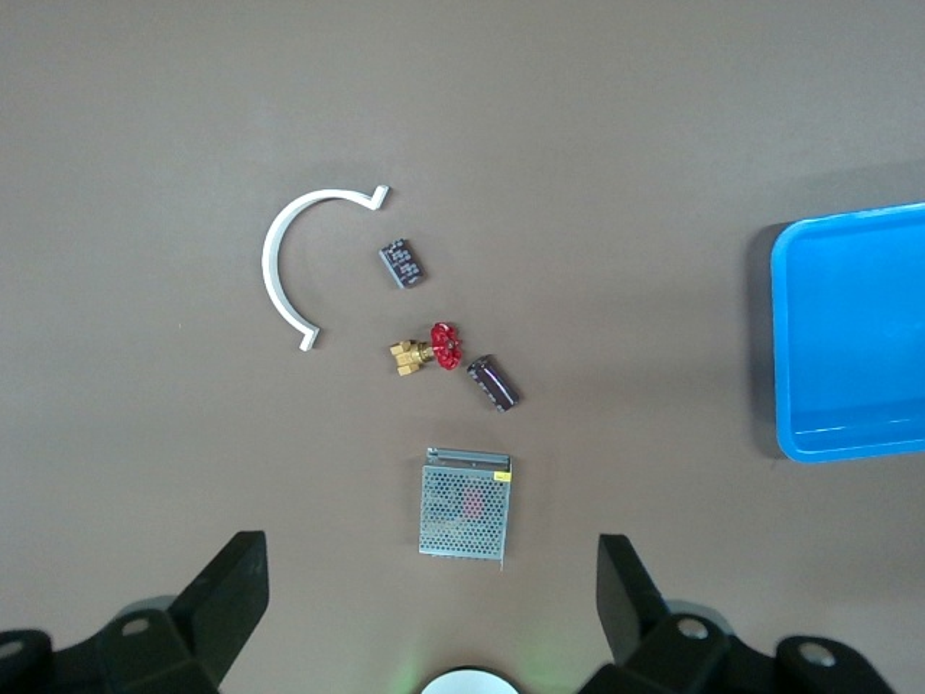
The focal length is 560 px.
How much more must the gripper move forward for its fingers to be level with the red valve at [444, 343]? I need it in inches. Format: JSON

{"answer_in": 17.0}

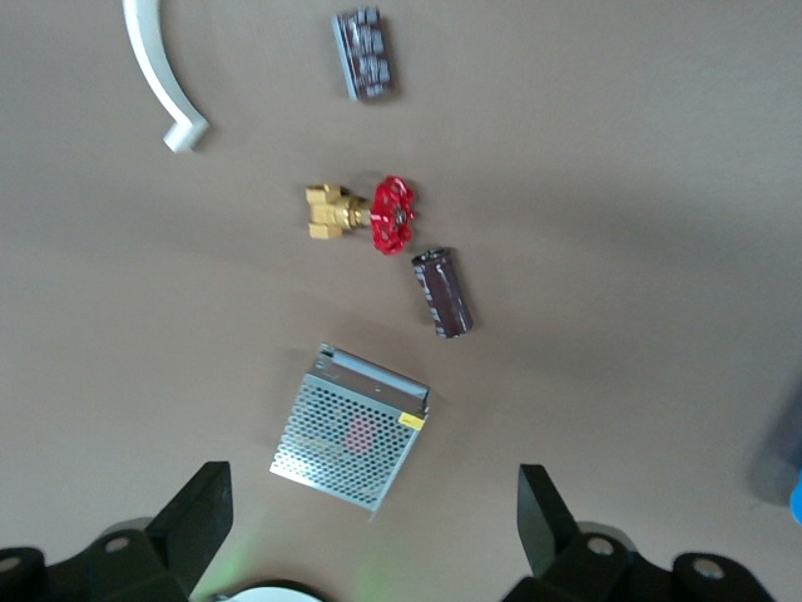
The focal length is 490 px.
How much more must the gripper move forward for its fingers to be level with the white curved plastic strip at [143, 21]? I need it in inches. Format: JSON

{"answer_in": 6.2}

